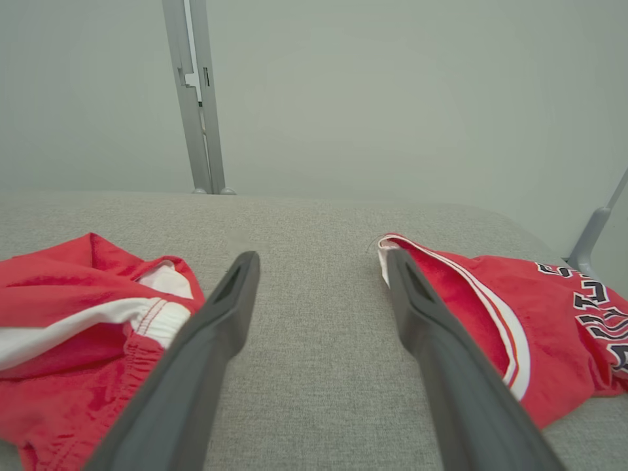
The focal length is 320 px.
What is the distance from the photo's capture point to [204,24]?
602 millimetres

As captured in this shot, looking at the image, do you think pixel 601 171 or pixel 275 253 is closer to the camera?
pixel 275 253

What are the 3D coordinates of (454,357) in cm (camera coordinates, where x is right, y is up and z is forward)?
(3.1, -2.7, 7.0)

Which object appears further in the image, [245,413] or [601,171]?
[601,171]

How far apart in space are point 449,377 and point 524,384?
0.17 metres

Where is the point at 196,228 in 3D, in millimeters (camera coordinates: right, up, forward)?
(-133, 7, 366)

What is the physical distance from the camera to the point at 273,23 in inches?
23.66

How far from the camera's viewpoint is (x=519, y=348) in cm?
21.3

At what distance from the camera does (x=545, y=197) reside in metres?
0.78

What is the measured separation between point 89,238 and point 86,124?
567 mm

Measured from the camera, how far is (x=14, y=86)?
0.65 meters

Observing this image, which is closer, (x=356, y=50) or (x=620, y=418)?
(x=620, y=418)

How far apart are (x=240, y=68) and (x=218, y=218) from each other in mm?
406

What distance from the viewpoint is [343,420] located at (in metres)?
0.20

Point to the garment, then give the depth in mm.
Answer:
[43, 308], 182 mm

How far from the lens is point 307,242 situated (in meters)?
0.35

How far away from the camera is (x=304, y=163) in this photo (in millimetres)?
746

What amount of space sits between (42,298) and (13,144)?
0.78 meters
